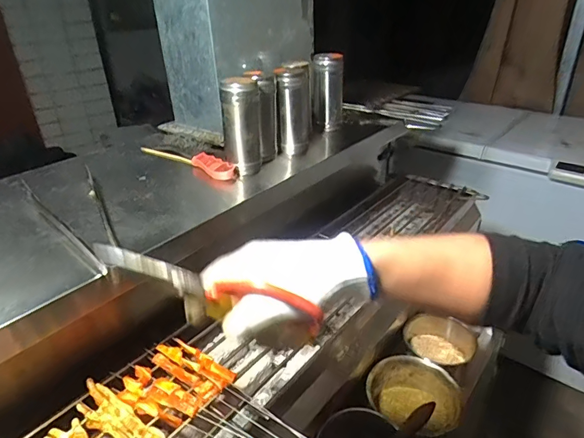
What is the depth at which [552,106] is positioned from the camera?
6.828ft

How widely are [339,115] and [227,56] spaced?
0.267 metres

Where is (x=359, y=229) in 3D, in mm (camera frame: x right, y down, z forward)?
(173, 27, 1079)

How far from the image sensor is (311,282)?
37.9 cm

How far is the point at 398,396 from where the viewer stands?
797 millimetres

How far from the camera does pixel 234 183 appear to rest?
0.726m

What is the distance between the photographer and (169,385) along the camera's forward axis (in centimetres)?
55.7

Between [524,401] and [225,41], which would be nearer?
[225,41]

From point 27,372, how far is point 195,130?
0.523 meters

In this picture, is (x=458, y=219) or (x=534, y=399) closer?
(x=458, y=219)

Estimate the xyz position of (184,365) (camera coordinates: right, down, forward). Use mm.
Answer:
(-150, 205, 591)

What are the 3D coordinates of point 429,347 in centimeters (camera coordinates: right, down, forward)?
(28.6, 26.8, 87.7)

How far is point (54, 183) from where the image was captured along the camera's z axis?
2.324 ft

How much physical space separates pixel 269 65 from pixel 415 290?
72.1 centimetres

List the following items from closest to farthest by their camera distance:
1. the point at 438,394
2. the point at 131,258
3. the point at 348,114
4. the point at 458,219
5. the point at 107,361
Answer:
the point at 131,258 < the point at 107,361 < the point at 438,394 < the point at 348,114 < the point at 458,219

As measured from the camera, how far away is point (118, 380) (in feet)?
1.851

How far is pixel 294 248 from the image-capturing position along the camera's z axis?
15.16 inches

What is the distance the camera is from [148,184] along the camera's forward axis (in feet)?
2.239

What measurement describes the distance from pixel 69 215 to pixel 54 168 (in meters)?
0.211

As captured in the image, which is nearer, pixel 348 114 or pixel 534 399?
pixel 348 114

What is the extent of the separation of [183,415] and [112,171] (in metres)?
0.428

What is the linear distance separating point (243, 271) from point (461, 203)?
2.909 feet

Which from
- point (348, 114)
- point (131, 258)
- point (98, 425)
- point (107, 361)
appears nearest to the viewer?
point (131, 258)
